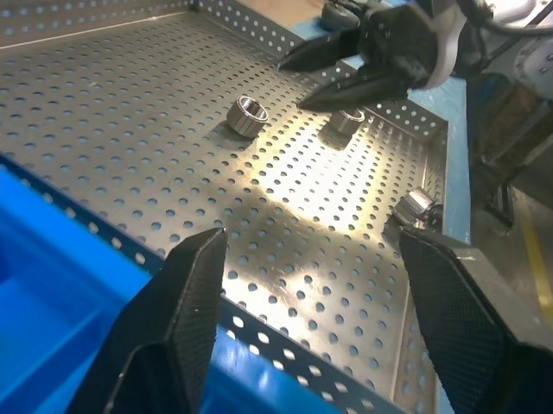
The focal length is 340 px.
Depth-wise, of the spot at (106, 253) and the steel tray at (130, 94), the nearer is the spot at (106, 253).
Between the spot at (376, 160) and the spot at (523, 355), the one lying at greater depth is the spot at (376, 160).
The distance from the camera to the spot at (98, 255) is 0.13 m.
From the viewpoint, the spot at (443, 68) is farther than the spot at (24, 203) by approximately 0.11 m.
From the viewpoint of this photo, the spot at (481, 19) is 0.21 m away.
